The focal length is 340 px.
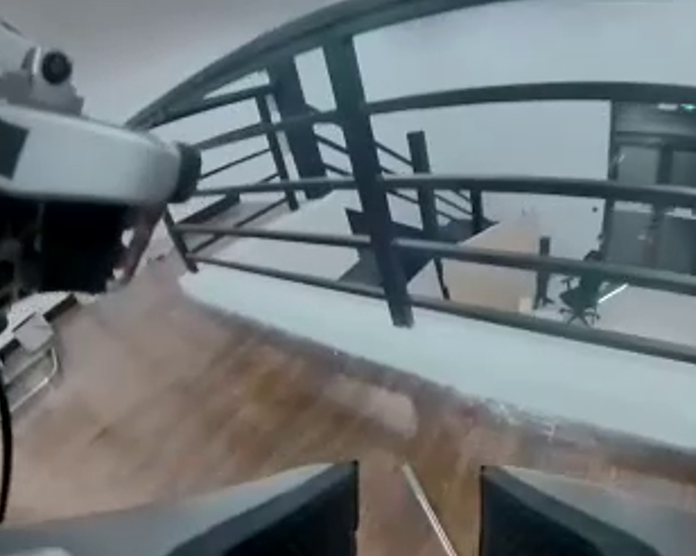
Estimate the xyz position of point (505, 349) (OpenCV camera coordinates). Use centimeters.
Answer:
(40.5, 18.5, 81.1)

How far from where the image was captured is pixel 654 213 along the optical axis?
13.940 ft

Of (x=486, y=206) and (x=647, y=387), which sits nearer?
(x=647, y=387)

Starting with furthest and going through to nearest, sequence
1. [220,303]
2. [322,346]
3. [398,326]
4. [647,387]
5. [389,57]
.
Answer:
[389,57] → [220,303] → [322,346] → [398,326] → [647,387]

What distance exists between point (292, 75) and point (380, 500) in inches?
91.40

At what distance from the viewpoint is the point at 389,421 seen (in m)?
0.865

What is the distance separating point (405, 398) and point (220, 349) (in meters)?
0.838

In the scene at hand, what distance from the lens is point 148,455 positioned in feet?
3.246

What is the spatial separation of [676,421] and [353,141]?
3.192 ft

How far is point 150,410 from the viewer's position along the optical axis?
46.52 inches

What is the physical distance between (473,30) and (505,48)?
0.569 metres

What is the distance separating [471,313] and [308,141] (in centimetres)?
193.1

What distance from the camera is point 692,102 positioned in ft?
1.032

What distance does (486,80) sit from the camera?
4.617 m

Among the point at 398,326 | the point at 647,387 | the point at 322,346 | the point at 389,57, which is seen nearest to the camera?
the point at 647,387

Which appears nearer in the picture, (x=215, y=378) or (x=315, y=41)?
(x=315, y=41)

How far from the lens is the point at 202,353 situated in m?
1.401

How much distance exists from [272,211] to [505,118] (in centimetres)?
426.6

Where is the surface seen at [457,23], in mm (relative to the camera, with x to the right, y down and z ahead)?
(1501, -3961, 4453)

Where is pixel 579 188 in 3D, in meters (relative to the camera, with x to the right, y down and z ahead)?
(0.393, -0.164, 0.498)

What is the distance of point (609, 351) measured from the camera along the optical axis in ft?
2.225

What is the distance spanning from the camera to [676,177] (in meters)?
3.744

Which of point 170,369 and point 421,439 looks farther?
point 170,369
